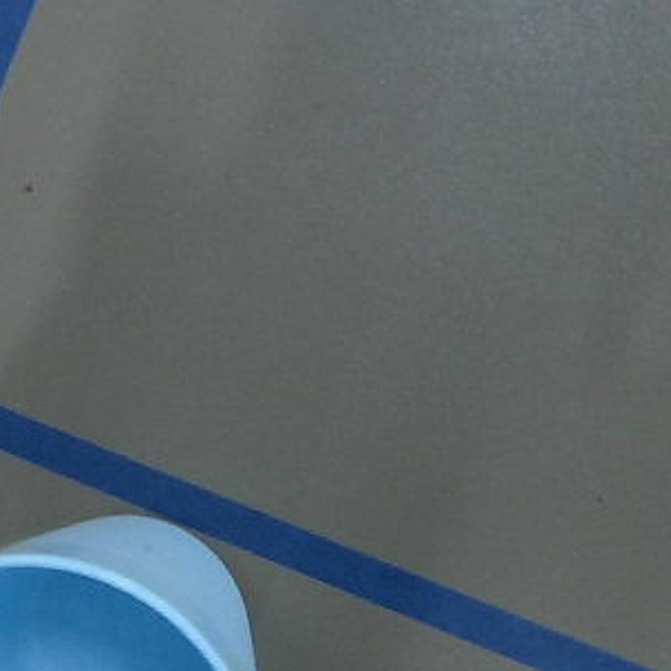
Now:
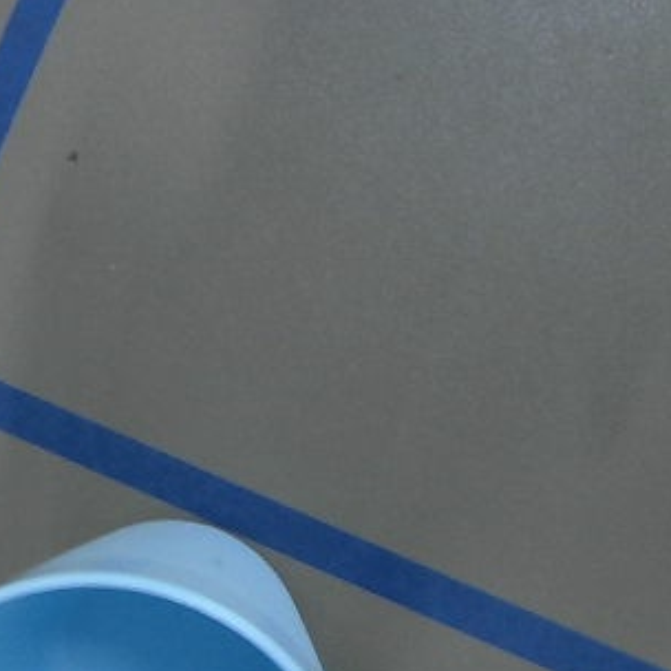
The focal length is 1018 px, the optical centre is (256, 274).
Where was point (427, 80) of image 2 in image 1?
[345, 107]
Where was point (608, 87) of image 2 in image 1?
[510, 107]
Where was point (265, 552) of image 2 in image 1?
[220, 547]
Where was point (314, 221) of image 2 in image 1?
[247, 239]
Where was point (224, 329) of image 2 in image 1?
[169, 340]
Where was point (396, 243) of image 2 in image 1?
[322, 257]
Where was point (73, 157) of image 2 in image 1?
[29, 189]
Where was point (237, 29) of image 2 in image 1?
[172, 68]
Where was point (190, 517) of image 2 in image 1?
[147, 513]
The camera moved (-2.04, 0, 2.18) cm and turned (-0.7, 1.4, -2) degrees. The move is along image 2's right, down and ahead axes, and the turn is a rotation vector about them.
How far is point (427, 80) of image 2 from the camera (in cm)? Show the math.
In image 1: (345, 107)
Lens distortion: small
Corrected for the turn = (345, 107) rotated by (0.7, -1.4, 2) degrees = (326, 97)
Shift in x = 326 − 427 = -101 px
Pixels from centre = 326 − 256 = 70 px
Depth = (focal length × move right − pixels from centre × move ahead) / shift = (1018 × (-2.04) − 70 × 2.18) / (-101) = (-2076.72 − 152.6) / (-101) = -2229.32 / (-101) = 22.1 cm
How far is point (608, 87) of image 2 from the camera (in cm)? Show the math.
In image 1: (510, 107)
Lens distortion: small
Corrected for the turn = (510, 107) rotated by (0.7, -1.4, 2) degrees = (490, 104)
Shift in x = 490 − 608 = -118 px
Pixels from centre = 490 − 256 = 234 px
Depth = (focal length × move right − pixels from centre × move ahead) / shift = (1018 × (-2.04) − 234 × 2.18) / (-118) = (-2076.72 − 510.12) / (-118) = -2586.84 / (-118) = 21.9 cm
